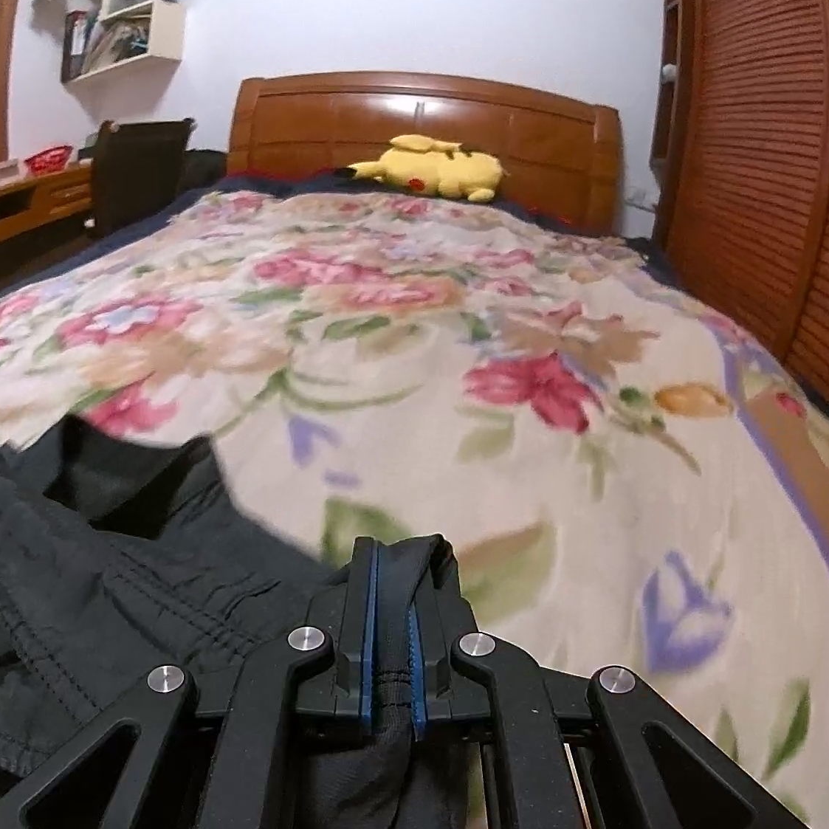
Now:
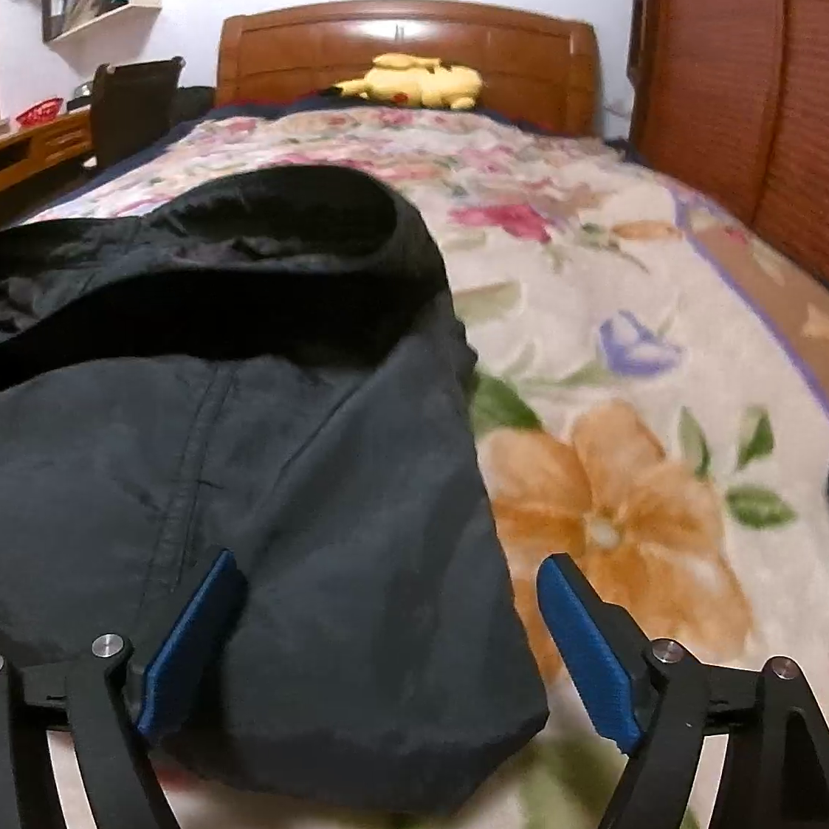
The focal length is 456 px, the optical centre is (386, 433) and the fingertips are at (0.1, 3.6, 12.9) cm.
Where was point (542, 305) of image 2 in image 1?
[580, 568]
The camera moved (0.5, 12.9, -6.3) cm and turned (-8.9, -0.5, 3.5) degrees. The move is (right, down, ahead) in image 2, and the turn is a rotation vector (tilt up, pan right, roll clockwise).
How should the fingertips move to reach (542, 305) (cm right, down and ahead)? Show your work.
Same point in image 1: (580, 568)
Lens distortion: too large to triangulate
Estimated depth ≈ 32.4 cm
Right of the camera ≈ 11.9 cm
Down from the camera ≈ -9.8 cm
From the fingertips = (right, down, depth) - fingertips = (11.9, -9.8, 32.4) - (0.1, 3.6, 12.9) = (11.8, -13.4, 19.5) cm
Between the fingers? no
